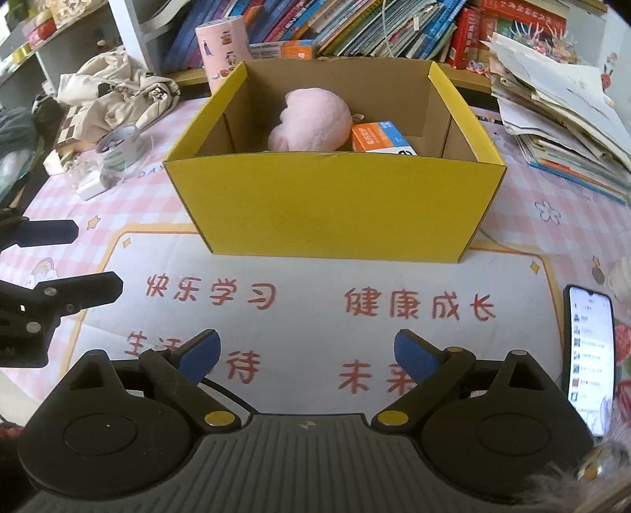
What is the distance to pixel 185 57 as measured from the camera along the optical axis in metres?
0.508

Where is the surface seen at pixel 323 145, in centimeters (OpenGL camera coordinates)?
(2.1, 12.8, -30.4)

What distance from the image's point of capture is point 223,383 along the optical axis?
21.7 cm

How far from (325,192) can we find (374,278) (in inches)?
3.80

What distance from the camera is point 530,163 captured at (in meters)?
0.327

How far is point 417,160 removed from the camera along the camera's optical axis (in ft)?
0.542

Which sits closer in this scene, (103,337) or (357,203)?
(357,203)

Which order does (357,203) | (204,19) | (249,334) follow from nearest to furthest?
1. (357,203)
2. (249,334)
3. (204,19)

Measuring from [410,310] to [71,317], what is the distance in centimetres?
36.1

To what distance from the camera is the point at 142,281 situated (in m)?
0.277

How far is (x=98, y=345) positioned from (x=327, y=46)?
2.010ft

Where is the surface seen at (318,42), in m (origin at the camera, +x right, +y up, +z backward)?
(0.028, 0.434, -0.461)

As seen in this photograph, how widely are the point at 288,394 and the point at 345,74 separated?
349mm

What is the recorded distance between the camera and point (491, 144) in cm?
16.9

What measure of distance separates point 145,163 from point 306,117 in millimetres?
276

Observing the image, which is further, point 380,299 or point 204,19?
point 204,19

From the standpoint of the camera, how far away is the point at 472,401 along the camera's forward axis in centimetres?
5.7

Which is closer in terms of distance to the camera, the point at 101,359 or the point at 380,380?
the point at 101,359

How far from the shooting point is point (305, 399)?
20.6cm

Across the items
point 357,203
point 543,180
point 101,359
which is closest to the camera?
point 101,359

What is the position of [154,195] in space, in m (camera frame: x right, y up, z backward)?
(-0.201, 0.089, -0.350)

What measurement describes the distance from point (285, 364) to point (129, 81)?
59.0cm

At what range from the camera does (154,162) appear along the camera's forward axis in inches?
15.64
